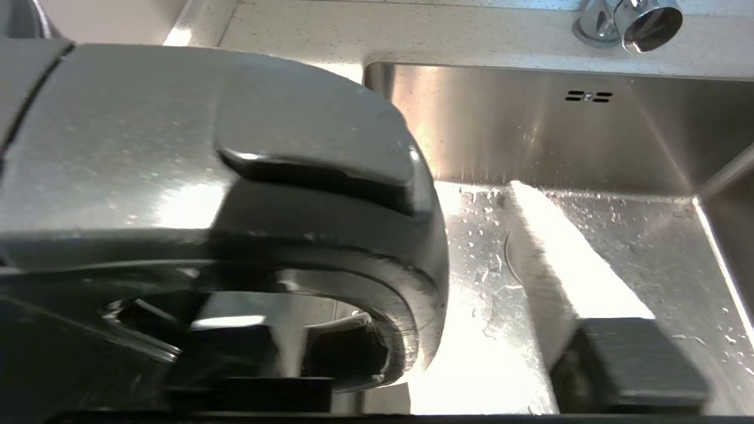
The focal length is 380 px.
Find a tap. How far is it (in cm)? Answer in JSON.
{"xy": [637, 24], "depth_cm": 33.6}
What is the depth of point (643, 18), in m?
0.33
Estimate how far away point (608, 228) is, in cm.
53.6
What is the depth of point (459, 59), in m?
0.39
